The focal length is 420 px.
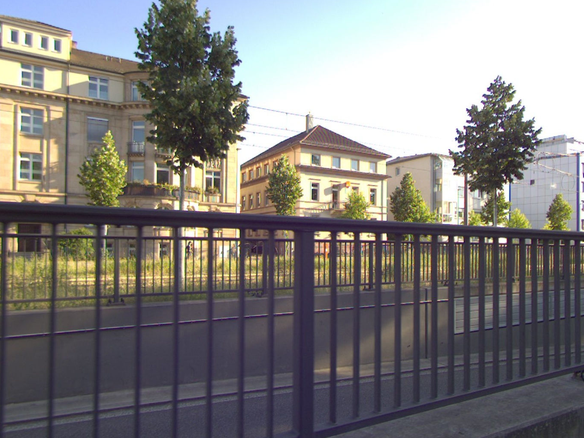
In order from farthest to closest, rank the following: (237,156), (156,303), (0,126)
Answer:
1. (237,156)
2. (0,126)
3. (156,303)

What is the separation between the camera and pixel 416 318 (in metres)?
9.00

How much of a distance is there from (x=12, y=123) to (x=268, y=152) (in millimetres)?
27678

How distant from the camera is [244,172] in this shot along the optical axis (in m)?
62.0

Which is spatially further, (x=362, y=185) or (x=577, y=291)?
(x=362, y=185)

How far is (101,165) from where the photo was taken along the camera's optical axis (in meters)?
20.4

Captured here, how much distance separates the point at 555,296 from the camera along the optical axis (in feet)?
8.60

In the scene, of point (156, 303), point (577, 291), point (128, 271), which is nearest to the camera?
point (577, 291)

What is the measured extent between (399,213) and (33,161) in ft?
103

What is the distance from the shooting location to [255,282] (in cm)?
801

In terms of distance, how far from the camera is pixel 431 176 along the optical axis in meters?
58.6

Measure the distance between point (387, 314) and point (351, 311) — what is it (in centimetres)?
96

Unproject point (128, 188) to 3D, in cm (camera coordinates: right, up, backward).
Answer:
(-1451, 253, -3781)

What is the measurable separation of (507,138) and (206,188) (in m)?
34.1

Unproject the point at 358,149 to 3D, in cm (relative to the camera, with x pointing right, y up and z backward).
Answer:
(810, 817, -5188)

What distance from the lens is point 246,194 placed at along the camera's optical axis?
61.2 m

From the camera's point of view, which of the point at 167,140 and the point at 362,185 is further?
the point at 362,185

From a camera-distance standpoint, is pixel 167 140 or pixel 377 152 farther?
pixel 377 152

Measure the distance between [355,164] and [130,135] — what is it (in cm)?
2633

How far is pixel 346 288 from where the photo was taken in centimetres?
856

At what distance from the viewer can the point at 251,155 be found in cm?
6742

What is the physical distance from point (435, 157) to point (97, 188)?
4920 cm

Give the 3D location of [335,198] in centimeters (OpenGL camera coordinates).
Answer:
(524, 231, -5065)
